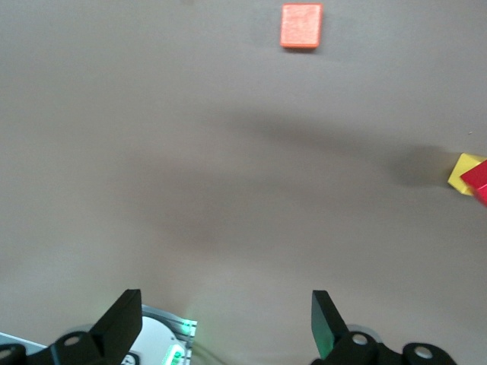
### In the tool frame, what is the left/right and up/down move toward the yellow cube at (467, 161) (cm)? No need to be exact. Positive means right and up.
[+34, +7]

### In the tool frame, what is the left/right and up/down move toward the orange cube at (301, 17) (cm)? No need to be exact. Count right and up as positive.
[+8, +26]

### In the tool frame, what is the left/right and up/down move toward the red block at (474, 178) (cm)? No need to be exact. Use signs: + is right and up.
[+31, +5]

### How far ahead, along the approach direction, is the yellow cube at (467, 161) from the gripper fingers (cm)? No need to be exact.
28

